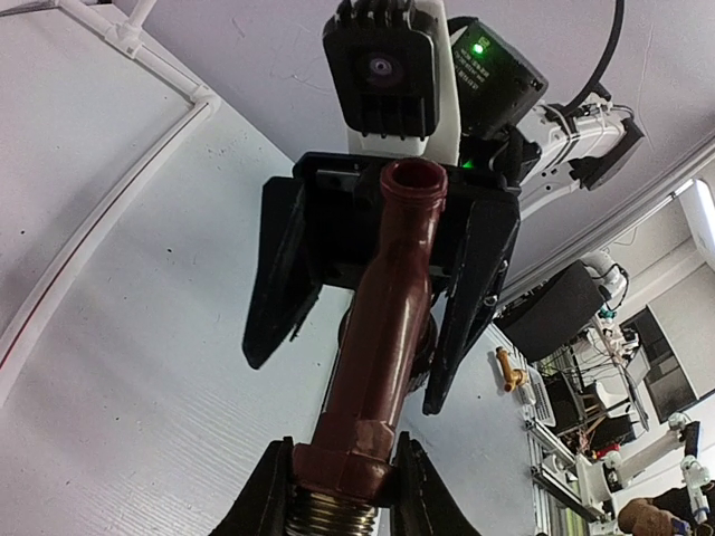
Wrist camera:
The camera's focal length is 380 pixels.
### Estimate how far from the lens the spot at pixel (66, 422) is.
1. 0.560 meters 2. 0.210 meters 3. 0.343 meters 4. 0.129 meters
2. 0.210 meters

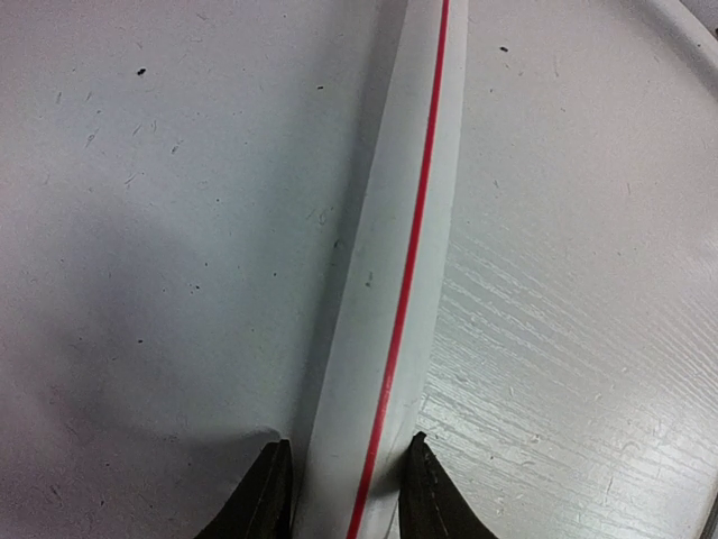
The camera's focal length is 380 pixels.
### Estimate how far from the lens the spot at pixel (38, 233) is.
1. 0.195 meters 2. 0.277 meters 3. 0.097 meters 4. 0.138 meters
3. 0.097 meters

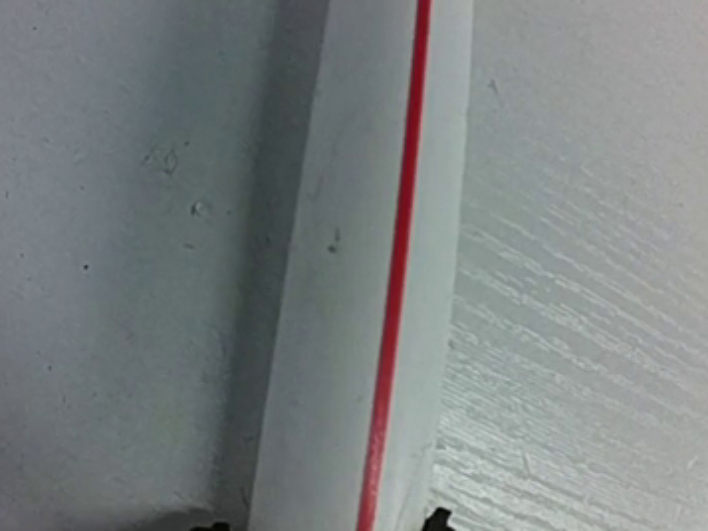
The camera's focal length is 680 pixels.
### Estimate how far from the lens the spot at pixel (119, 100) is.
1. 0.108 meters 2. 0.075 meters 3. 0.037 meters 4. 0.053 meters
1. 0.108 meters

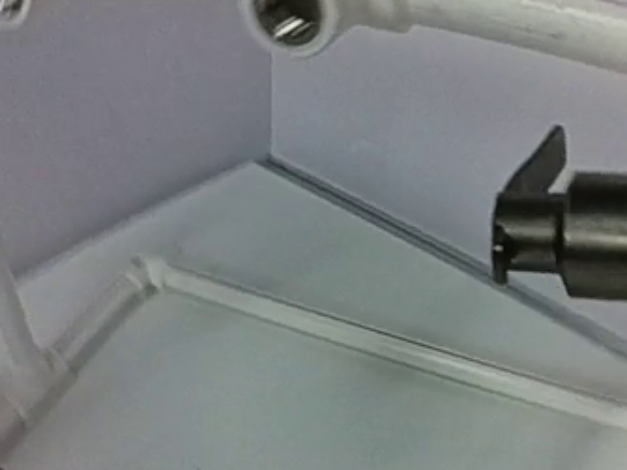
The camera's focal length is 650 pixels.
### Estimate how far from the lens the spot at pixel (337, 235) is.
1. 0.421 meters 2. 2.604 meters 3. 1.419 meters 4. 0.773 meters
4. 0.773 meters

